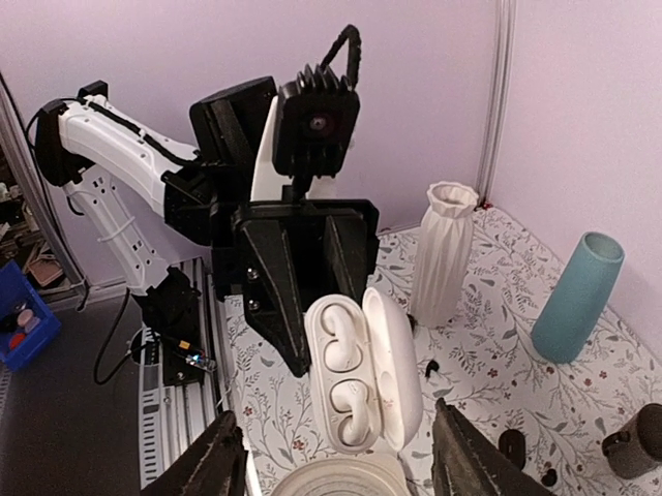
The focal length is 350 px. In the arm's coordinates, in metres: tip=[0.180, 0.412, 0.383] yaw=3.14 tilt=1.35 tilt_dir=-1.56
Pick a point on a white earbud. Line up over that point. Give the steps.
White earbud: pixel (350, 393)
Spot straight below the gripper: below the picture
Error right in the picture ≈ 0.004 m
Error up in the picture ≈ 0.023 m
Picture right, in the arm's axes = (cos(yaw), sin(yaw)) = (cos(3.14), sin(3.14)) = (-1.000, 0.002)
Picture up, in the arm's axes = (-sin(yaw), cos(yaw)) = (-0.002, -1.000)
Move = error right · picture right + error up · picture up = 0.004 · (-1.000, 0.002) + 0.023 · (-0.002, -1.000) = (-0.004, -0.023) m
Target = tip + move = (0.180, 0.412) + (-0.004, -0.023) = (0.176, 0.389) m
Distance to move = √((-0.004)² + (-0.023)²) = 0.023 m
Lined up before the move (within 0.02 m)? 0.023 ≥ 0.02, so no
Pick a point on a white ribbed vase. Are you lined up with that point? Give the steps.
White ribbed vase: pixel (447, 226)
Spot straight below the gripper: below the picture
Error right in the picture ≈ 0.141 m
Error up in the picture ≈ 0.328 m
Picture right, in the arm's axes = (cos(yaw), sin(yaw)) = (cos(3.14), sin(3.14)) = (-1.000, 0.002)
Picture up, in the arm's axes = (-sin(yaw), cos(yaw)) = (-0.002, -1.000)
Move = error right · picture right + error up · picture up = 0.141 · (-1.000, 0.002) + 0.328 · (-0.002, -1.000) = (-0.142, -0.328) m
Target = tip + move = (0.180, 0.412) + (-0.142, -0.328) = (0.038, 0.084) m
Distance to move = √((-0.142)² + (-0.328)²) = 0.357 m
Lined up (within 0.02 m)? 0.357 ≥ 0.02, so no
